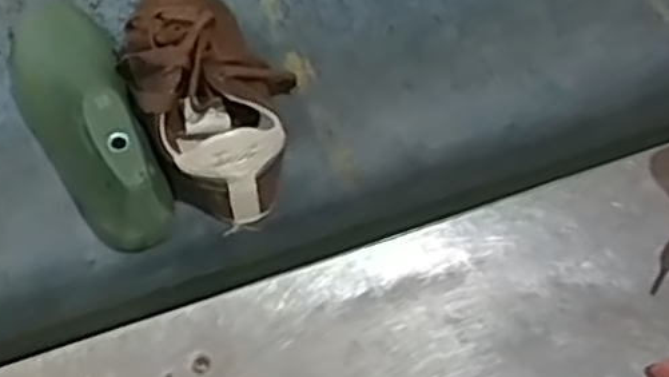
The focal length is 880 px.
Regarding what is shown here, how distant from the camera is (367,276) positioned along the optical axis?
0.61 meters

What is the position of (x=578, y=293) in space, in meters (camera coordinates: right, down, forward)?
(0.165, 0.071, 0.621)

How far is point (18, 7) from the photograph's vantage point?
0.76 meters

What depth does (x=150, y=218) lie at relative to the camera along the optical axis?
0.61 meters

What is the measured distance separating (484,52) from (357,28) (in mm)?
108

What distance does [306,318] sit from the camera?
599 millimetres

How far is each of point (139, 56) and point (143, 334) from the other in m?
0.21

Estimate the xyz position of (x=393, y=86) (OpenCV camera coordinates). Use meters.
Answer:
(0.047, -0.085, 0.734)

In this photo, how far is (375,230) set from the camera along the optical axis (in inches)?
26.44

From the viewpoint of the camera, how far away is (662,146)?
0.67 metres

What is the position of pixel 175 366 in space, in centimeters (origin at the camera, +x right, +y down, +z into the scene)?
(-10.6, 11.8, 58.3)

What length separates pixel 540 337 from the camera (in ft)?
1.98

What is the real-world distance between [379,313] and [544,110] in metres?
0.23

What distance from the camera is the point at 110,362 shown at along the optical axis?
0.58 meters

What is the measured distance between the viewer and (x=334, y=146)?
0.70m

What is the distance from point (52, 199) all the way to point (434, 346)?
0.31m
